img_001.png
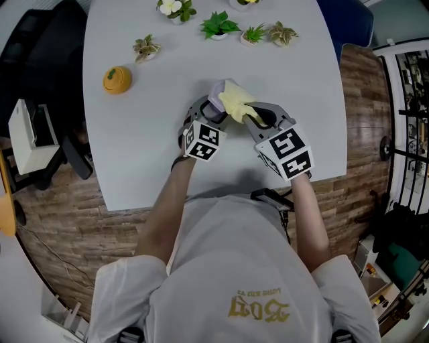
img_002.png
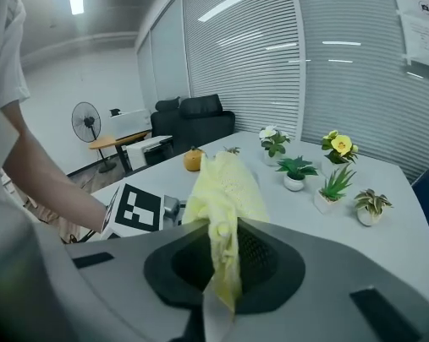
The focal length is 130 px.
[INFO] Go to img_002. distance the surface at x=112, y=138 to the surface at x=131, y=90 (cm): 206
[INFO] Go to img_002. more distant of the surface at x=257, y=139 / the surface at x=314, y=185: surface at x=257, y=139
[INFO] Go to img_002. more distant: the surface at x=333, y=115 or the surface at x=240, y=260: surface at x=333, y=115
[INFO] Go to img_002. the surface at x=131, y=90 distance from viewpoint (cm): 233
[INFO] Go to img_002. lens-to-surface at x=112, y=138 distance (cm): 117
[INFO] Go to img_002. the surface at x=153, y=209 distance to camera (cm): 16
